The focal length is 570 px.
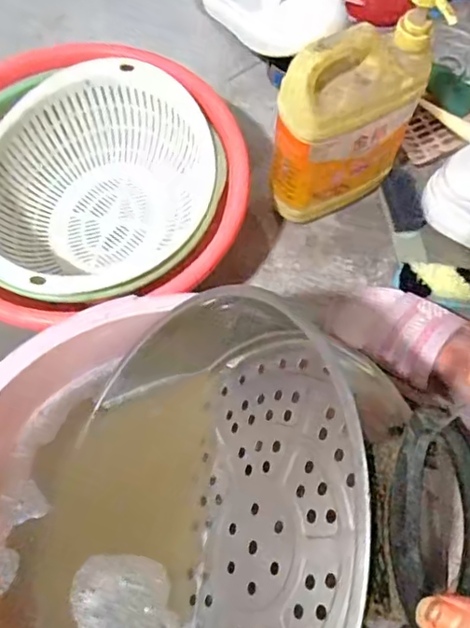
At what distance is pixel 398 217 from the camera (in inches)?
26.65

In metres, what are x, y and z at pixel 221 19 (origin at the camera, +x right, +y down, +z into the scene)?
(-0.018, -0.389, 0.776)

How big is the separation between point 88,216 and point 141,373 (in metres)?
0.194

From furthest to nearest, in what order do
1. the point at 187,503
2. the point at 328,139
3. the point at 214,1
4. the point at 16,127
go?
the point at 214,1, the point at 16,127, the point at 328,139, the point at 187,503

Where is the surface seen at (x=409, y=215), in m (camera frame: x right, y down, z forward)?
(0.206, -0.116, 0.678)

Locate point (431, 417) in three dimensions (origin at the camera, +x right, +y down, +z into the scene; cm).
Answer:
(8.5, 4.5, 24.5)

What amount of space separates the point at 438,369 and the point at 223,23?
21.33 inches

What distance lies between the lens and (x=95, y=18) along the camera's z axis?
785mm

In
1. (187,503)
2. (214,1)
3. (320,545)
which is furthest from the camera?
(214,1)

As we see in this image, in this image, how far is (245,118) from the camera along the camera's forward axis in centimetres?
74.1

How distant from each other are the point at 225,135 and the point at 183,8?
33.2cm

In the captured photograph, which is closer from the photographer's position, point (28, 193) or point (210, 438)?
point (210, 438)

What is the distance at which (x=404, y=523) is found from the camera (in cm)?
23.8

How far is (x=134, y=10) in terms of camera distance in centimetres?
77.9

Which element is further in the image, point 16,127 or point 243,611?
point 16,127

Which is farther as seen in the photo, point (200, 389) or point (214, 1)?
point (214, 1)

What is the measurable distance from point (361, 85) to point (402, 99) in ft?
0.181

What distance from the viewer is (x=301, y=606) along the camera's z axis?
0.353 m

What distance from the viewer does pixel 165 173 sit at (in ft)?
2.069

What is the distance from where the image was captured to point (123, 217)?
635 millimetres

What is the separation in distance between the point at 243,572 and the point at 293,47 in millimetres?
608

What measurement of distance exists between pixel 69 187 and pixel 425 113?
1.481 ft

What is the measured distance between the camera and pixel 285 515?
1.278 ft
